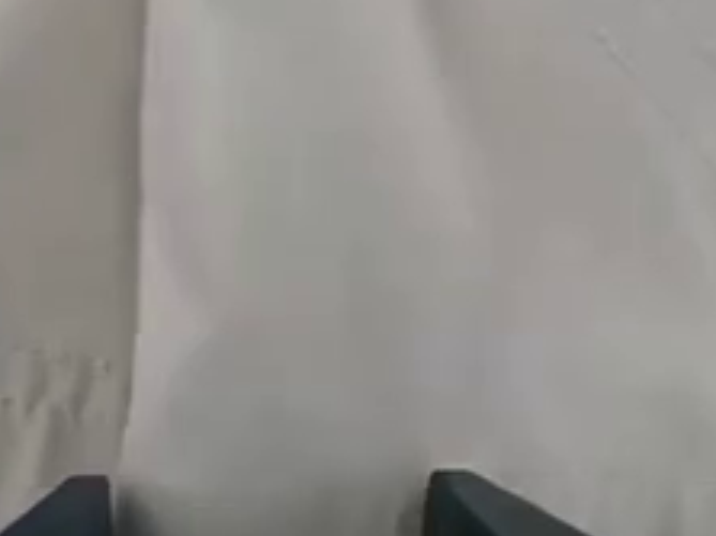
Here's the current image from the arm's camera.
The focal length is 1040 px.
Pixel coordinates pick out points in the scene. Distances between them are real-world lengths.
The vector from the point at [711, 174] to the point at [351, 280] has a length of 0.045 m.
The point at [563, 335] lies at a distance from the point at [364, 85] of about 0.037 m.
From the look of it, the point at [695, 65] is 0.132 m from the camera.
